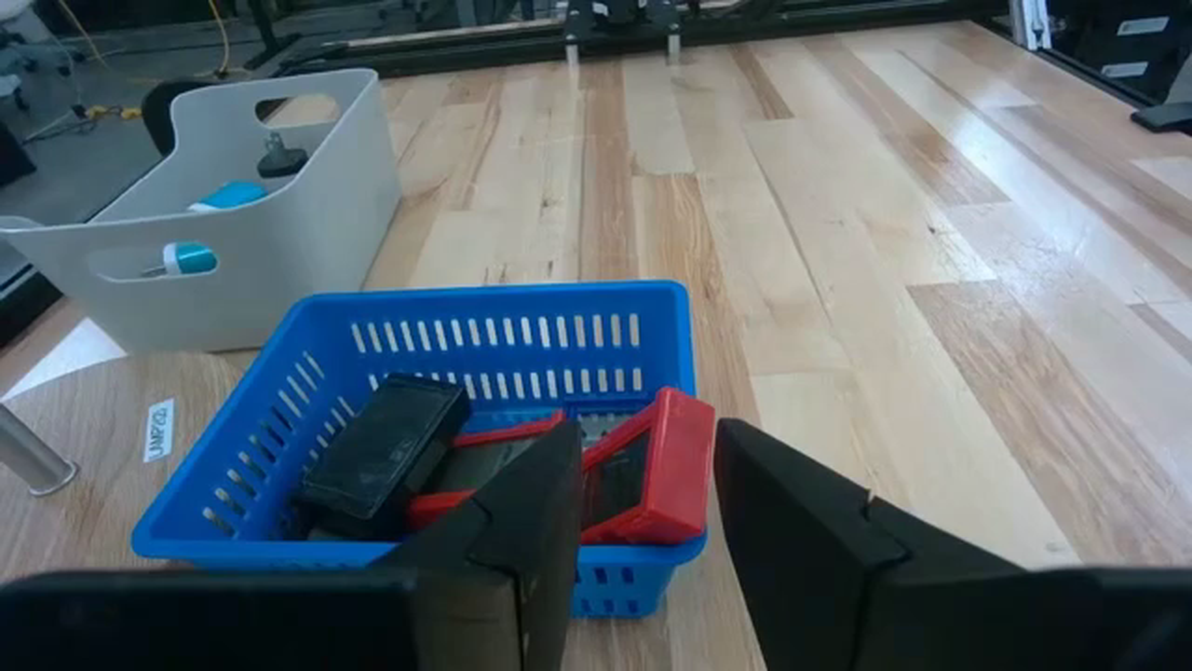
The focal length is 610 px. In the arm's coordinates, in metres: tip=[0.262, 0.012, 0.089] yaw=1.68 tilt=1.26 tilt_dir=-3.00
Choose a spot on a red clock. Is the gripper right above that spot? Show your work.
Red clock: pixel (656, 466)
Going straight down, the gripper lands at: (666, 582)
Gap right in the image: about -0.001 m
Gap up in the image: about 0.020 m
Image right, in the arm's axes = (cos(yaw), sin(yaw)) = (cos(1.68), sin(1.68)) = (-0.109, 0.994)
Image up, in the arm's axes = (-sin(yaw), cos(yaw)) = (-0.994, -0.109)
Move = gap right * image right + gap up * image up = -0.001 * (-0.109, 0.994) + 0.020 * (-0.994, -0.109) = (-0.020, -0.003) m
Goal = tip + move = (0.262, 0.012) + (-0.020, -0.003) = (0.242, 0.009) m
Distance to move = sqrt((-0.020)^2 + (-0.003)^2) = 0.02022 m
Lined up (within 0.02 m)? 0.02022 >= 0.02, so no
